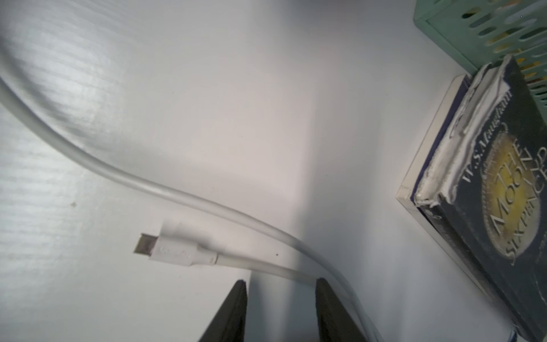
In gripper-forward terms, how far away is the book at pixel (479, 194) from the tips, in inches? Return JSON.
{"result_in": 3}
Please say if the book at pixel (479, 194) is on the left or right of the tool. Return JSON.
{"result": "right"}
